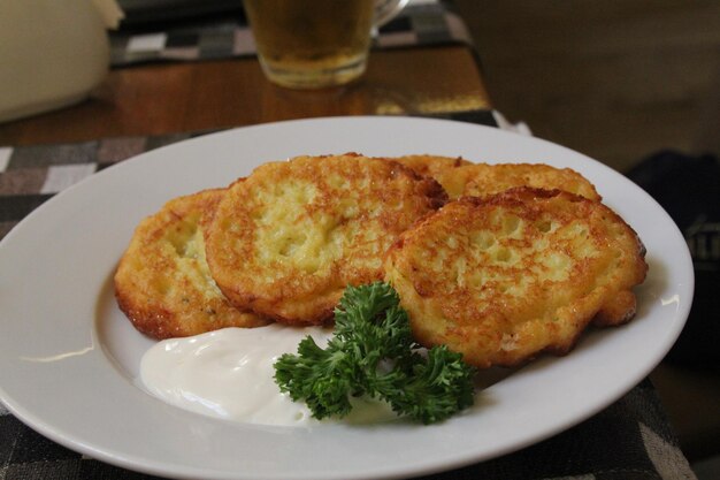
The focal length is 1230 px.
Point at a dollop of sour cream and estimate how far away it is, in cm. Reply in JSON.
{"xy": [239, 376], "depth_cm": 44.4}
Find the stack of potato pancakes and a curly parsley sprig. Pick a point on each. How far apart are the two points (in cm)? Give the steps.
Stack of potato pancakes: pixel (400, 236), depth ~ 46.2 cm
Curly parsley sprig: pixel (376, 363), depth ~ 42.1 cm
Gap in the image plane ~ 4.4 cm
Depth gap = 46.2 - 42.1 = 4.1 cm
Distance = sqrt(gap in the image plane**2 + depth gap**2) = sqrt(4.4**2 + 4.1**2) = 6.0 cm
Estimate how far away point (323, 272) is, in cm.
47.3
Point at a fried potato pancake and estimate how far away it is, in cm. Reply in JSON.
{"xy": [515, 273], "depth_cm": 45.4}
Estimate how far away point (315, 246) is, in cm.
48.5
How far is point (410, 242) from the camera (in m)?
0.455
